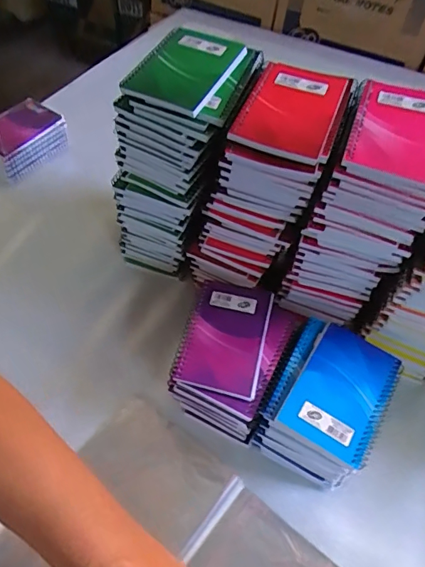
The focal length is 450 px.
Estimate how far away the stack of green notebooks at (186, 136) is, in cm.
56.7
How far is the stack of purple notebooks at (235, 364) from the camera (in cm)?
51.7
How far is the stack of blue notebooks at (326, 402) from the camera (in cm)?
48.7
